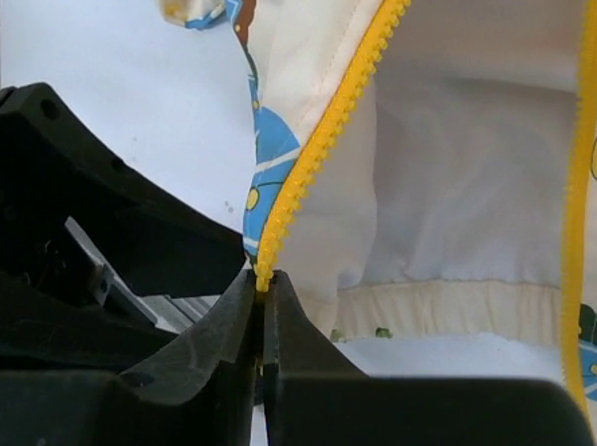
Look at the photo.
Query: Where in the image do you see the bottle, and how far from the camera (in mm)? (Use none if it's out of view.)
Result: none
Query: Estimate the camera's range to the point at <459, 260>.
Result: 249 millimeters.
Query: Could you estimate how far the cream cartoon-print jacket near <474, 138> is from the camera? (Use none if it's out of view.)
Result: 230 millimeters.
Query: If I'm looking through this camera, how far away is the point at <67, 138>?
Result: 185 millimeters.
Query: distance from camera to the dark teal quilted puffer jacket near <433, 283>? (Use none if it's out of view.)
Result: none
